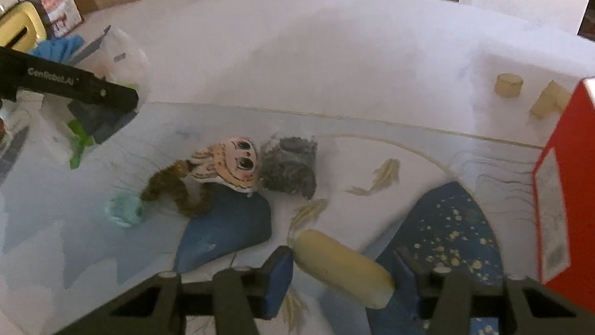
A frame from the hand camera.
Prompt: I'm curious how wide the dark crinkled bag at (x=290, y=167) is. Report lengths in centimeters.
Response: 4.2 centimeters.

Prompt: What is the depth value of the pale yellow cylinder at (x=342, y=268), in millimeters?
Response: 134 millimeters.

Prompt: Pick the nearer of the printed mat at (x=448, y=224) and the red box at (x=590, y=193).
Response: The red box.

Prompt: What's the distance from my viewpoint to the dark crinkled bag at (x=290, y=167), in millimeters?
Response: 252 millimeters.

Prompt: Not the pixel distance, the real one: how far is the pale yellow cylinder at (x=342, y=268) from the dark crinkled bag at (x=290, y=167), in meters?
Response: 0.132 meters.

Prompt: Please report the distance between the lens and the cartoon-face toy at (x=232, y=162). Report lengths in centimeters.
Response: 25.6 centimeters.

